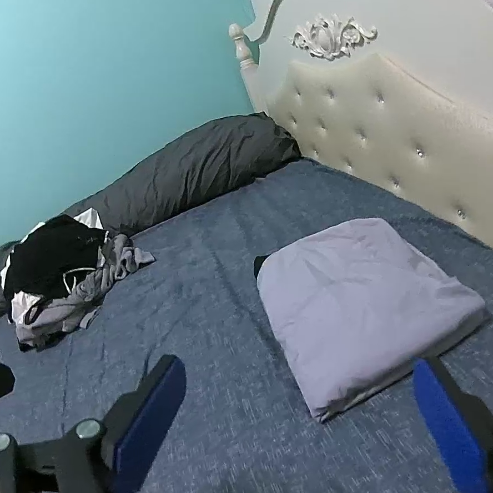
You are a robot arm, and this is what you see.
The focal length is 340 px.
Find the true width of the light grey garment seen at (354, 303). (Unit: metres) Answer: It's about 0.258 metres across.
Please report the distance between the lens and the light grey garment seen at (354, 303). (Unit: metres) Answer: The light grey garment seen at (354, 303) sits about 0.467 metres away.
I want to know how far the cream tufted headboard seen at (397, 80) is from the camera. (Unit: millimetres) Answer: Maybe 531 millimetres.
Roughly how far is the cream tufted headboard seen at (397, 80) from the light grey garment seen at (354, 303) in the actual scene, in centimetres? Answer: Approximately 40.6 centimetres.
